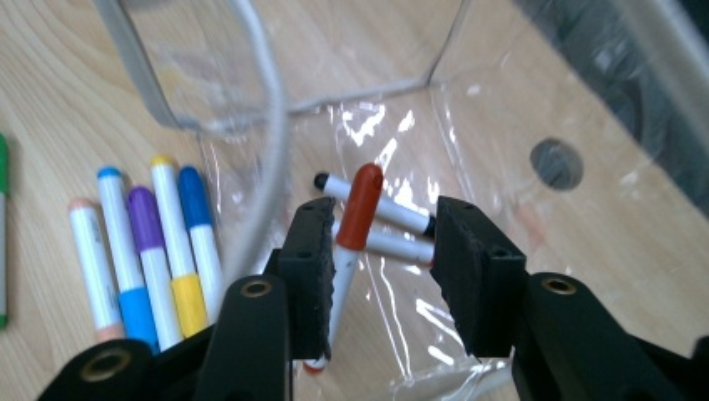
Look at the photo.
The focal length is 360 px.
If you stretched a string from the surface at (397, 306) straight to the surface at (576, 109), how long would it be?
about 25.0 cm
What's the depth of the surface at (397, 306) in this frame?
about 26.4 cm
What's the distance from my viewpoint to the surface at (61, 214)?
about 25.0 cm
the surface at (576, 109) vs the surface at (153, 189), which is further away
the surface at (576, 109)
